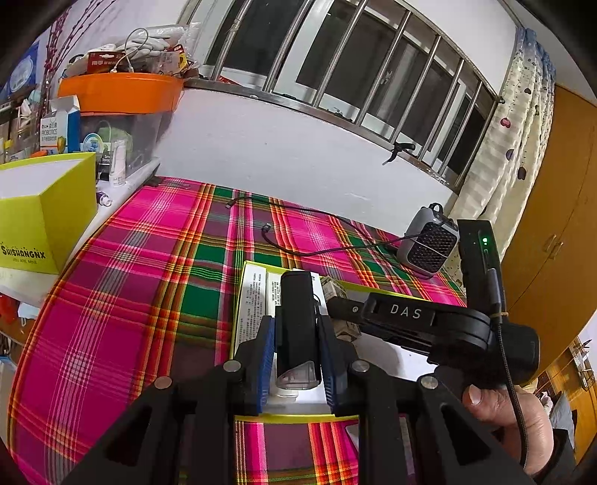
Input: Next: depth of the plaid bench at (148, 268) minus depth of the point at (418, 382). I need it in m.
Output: ~0.150 m
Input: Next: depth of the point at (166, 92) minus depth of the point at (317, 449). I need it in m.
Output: ~0.160 m
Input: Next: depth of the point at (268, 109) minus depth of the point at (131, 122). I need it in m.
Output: ~0.206 m
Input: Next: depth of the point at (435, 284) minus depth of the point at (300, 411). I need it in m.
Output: ~0.307 m
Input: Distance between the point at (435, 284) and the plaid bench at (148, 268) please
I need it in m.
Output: ~0.530 m
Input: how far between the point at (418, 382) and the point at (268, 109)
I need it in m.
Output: ~0.622 m
